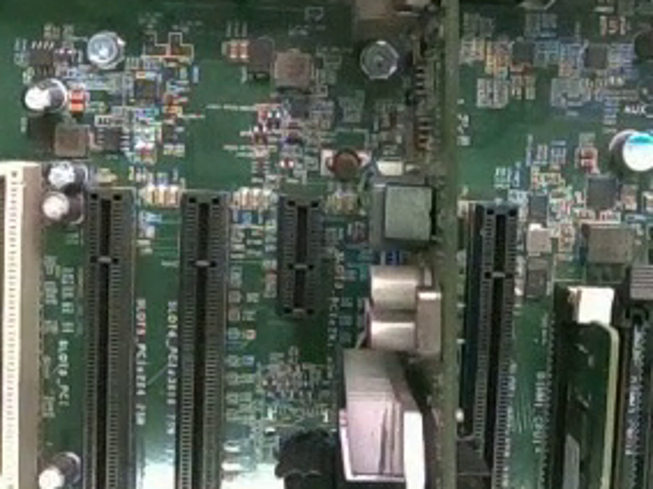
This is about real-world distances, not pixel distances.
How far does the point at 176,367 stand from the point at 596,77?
0.111m

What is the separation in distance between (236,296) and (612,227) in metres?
0.082

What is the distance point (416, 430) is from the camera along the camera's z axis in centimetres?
12.5

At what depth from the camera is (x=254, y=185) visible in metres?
0.197

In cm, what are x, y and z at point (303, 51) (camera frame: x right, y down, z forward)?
(-0.5, -4.1, 19.4)

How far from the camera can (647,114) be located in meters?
0.196

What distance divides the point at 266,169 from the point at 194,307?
0.111ft

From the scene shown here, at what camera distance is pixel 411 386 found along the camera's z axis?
13.8 centimetres

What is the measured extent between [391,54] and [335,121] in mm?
19

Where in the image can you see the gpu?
(404, 333)

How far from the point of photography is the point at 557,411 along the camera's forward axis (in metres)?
0.197

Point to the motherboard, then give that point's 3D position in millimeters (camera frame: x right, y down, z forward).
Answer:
(218, 100), at (-23, -31, 195)

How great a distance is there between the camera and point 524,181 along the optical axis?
0.197m

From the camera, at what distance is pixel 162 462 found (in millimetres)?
203

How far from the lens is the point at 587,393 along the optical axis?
0.594ft

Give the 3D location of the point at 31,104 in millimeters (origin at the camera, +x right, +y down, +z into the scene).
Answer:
(-60, -29, 184)
